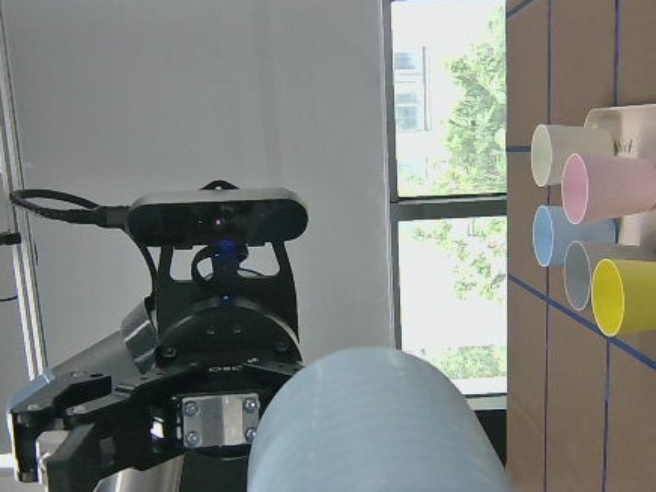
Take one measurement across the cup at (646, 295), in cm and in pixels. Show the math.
Real size ≈ 6.5 cm
Endpoints: (646, 262), (646, 330)
Size in the image = 330 − 262 = 68 px
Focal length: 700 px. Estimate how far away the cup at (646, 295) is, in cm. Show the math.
Depth = focal length × real size ÷ size in the image = 700 × 6.5 ÷ 68 = 66.9 cm
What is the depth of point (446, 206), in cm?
261.8
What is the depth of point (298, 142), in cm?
235.1
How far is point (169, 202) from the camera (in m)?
0.325
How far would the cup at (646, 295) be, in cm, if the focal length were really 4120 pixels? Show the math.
Depth = focal length × real size ÷ size in the image = 4120 × 6.5 ÷ 68 = 393.8 cm
